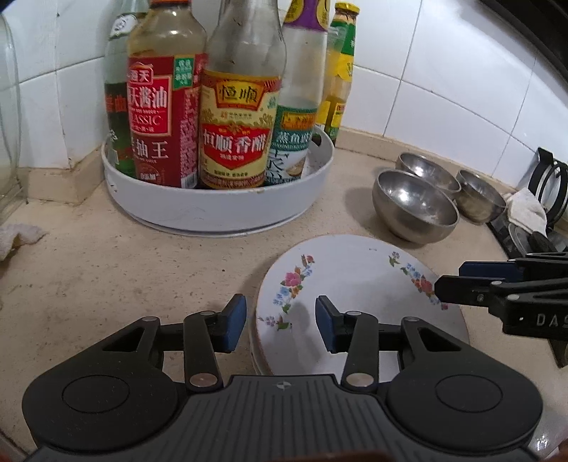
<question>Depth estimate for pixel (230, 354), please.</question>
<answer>6.8 in or so.</answer>
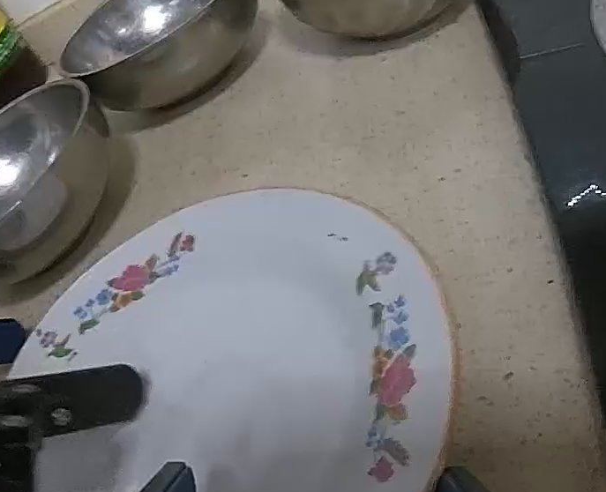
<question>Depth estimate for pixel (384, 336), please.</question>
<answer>7.4 in or so.</answer>
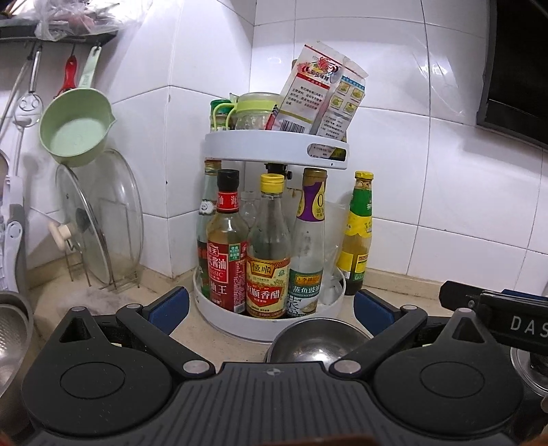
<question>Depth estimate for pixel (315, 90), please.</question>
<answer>11.3 in or so.</answer>
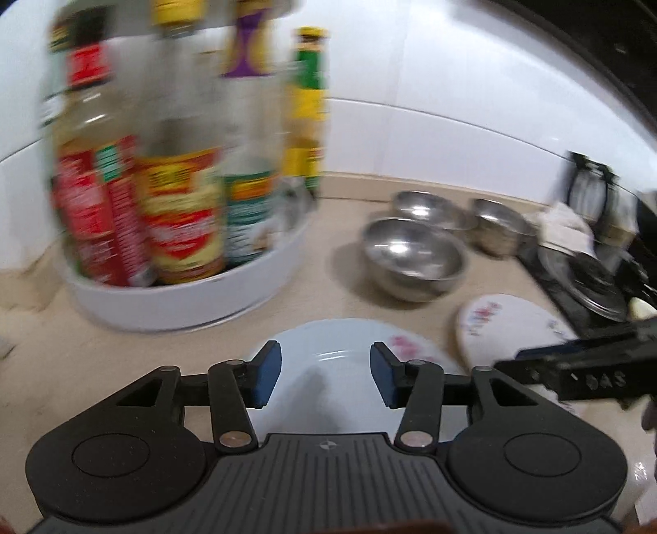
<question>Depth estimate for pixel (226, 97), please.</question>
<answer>7.6 in or so.</answer>
